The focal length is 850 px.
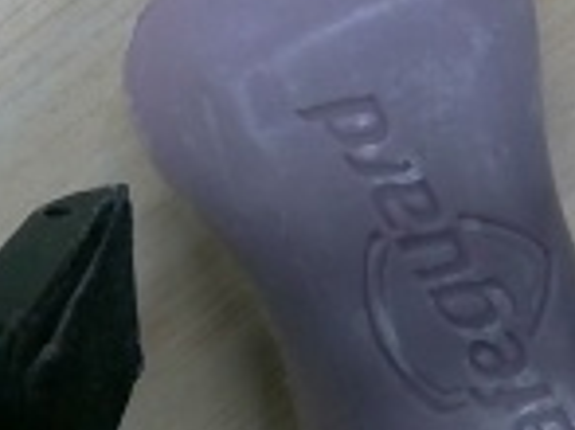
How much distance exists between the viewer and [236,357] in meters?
0.128

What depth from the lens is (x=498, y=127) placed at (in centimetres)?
10.3

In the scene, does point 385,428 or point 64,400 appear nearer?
point 64,400

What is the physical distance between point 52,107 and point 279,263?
0.135ft

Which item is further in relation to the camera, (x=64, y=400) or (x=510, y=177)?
(x=510, y=177)

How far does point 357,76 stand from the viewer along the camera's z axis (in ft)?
0.323

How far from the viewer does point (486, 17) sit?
0.100m

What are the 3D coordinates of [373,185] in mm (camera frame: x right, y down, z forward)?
(10, -4, 101)

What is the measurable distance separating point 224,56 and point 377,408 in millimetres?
47

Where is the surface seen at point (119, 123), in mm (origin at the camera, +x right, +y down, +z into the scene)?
(-24, -13, 121)

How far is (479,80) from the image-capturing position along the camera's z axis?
0.101 m

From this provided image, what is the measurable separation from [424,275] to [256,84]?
31mm

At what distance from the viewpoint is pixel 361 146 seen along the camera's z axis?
0.100 m

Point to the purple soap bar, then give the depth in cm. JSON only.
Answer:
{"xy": [408, 256], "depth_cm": 10.4}

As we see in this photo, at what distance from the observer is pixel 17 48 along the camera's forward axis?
0.388 ft

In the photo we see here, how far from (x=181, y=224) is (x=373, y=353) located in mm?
35

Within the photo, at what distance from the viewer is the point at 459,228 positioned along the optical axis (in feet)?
0.340
